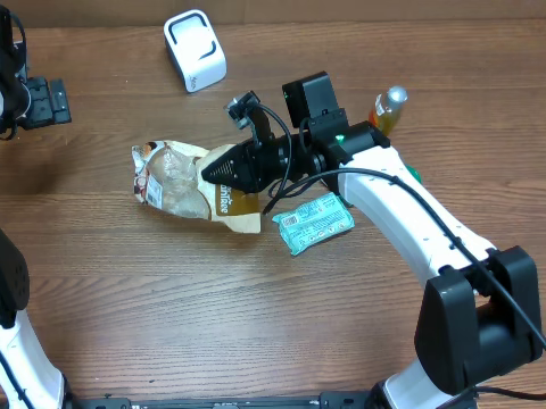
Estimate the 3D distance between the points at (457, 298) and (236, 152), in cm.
36.7
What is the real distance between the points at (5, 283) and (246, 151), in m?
0.348
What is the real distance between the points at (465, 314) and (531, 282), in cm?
6.5
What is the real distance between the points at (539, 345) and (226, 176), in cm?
44.7
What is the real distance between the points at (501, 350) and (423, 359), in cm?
7.1
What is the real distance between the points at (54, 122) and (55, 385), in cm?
37.0
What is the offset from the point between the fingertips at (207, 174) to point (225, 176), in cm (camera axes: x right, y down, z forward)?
2.7, 0.4, -0.6
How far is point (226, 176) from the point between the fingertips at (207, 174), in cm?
3.0
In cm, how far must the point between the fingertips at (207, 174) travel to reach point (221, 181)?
3.0
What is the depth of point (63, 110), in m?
0.772
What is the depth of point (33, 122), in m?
0.748
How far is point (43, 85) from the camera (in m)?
0.754
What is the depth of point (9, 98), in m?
0.660
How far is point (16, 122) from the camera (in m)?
0.741
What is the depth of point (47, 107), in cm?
75.1
